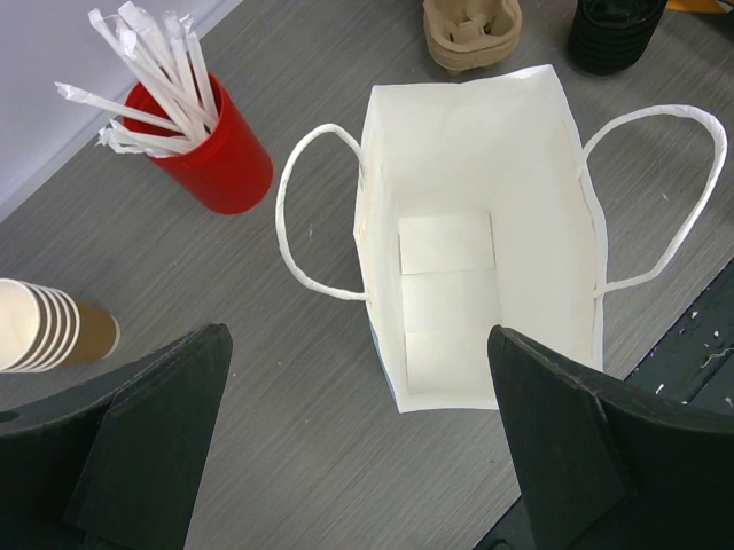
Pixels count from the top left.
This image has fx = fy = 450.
gripper has to go left to reach the red cup at column 225, row 172?
(A) No (B) Yes
=> (B)
gripper has to go left to reach the tan paper cup at column 21, row 327?
(A) No (B) Yes
=> (B)
gripper has to go left to reach the white bag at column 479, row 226?
(A) No (B) Yes
=> (A)
What forward distance along the gripper's pointing direction separates the fingertips from the white bag?
(A) 30.4 centimeters (B) 60.1 centimeters
=> (A)
How far ahead along the tool axis is the tan paper cup at column 21, row 327 from the TCP?
(A) 3.5 centimeters (B) 15.5 centimeters (C) 7.4 centimeters (D) 1.7 centimeters
=> (B)
